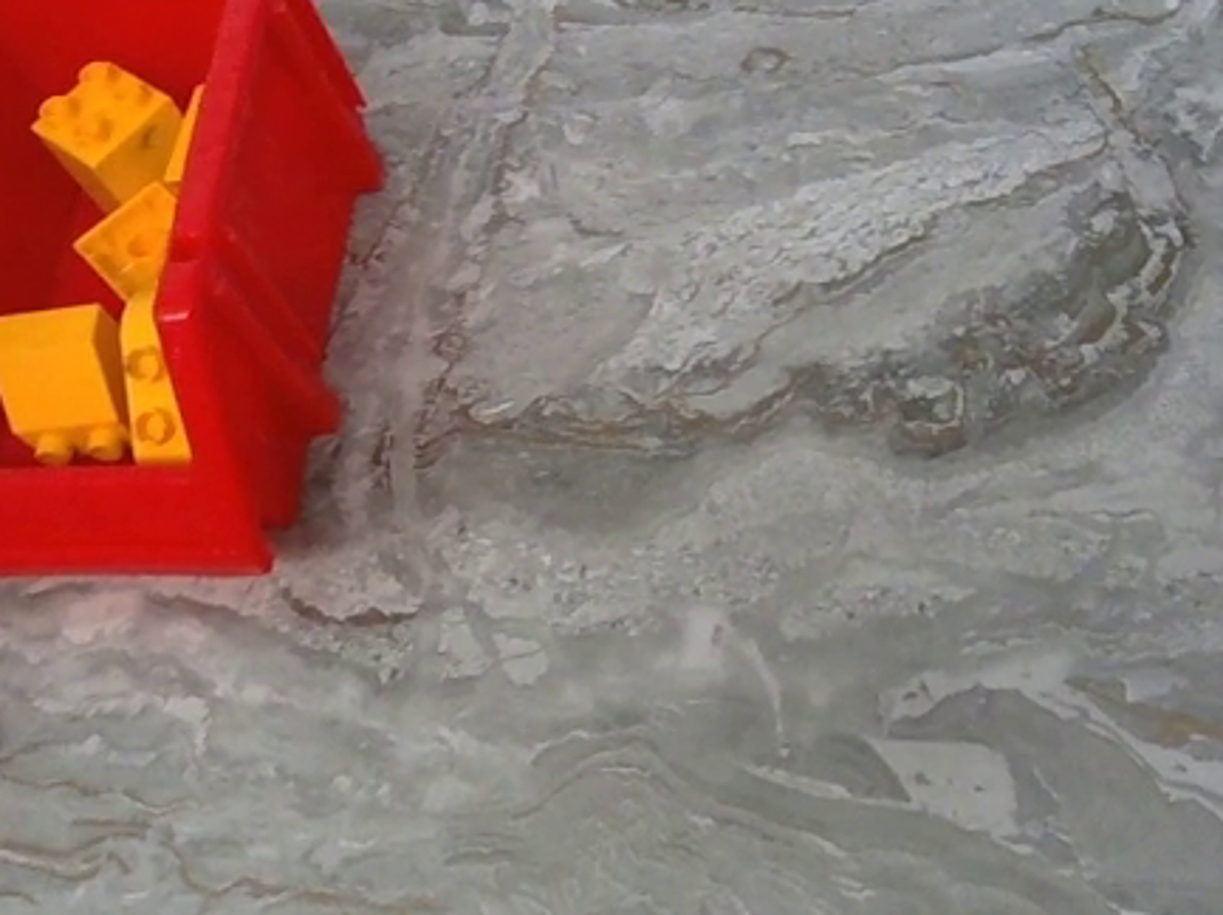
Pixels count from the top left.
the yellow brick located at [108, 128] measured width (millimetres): 34
